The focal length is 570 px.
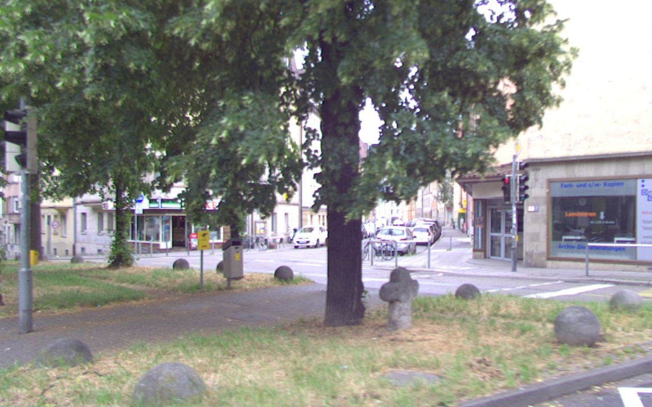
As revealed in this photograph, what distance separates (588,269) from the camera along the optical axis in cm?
1727

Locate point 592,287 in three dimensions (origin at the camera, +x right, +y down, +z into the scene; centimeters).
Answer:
(682, 209, 1394)

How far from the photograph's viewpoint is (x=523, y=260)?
19357mm

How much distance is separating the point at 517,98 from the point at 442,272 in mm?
11646

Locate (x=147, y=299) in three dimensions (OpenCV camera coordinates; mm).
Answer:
(-3538, 1884, 11729)

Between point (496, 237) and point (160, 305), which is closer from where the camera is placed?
point (160, 305)

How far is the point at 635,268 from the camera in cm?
1625

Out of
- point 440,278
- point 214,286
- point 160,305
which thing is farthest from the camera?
point 440,278

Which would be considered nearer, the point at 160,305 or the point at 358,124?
the point at 358,124

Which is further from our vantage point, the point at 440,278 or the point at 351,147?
the point at 440,278

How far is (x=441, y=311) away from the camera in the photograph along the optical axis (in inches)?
347

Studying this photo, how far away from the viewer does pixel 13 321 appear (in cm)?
948

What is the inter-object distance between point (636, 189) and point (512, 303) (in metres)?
9.57

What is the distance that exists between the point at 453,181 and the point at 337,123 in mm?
2091

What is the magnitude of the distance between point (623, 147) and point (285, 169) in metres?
14.0

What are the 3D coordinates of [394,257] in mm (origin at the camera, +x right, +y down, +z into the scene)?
(3389, 2563, 27653)

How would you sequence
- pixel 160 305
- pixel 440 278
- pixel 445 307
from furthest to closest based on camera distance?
pixel 440 278 → pixel 160 305 → pixel 445 307

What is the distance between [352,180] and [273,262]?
20.5 metres

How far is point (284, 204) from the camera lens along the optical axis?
21.3 feet

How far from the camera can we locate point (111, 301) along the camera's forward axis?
11281 millimetres

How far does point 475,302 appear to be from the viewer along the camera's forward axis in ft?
31.7

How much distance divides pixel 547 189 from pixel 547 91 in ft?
34.6

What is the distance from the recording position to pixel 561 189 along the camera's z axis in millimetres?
17938
